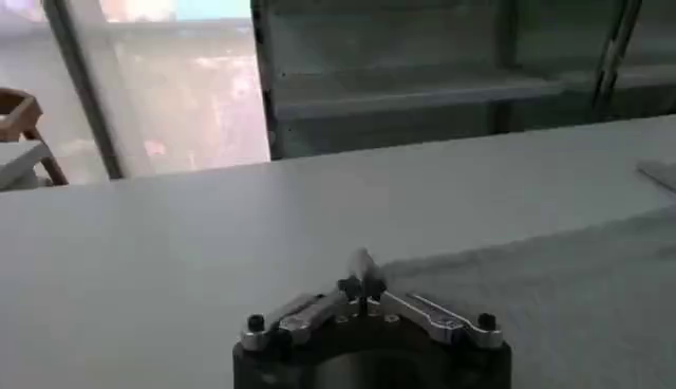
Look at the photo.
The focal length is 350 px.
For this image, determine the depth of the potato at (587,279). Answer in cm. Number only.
not found
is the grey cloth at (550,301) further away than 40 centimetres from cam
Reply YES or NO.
NO
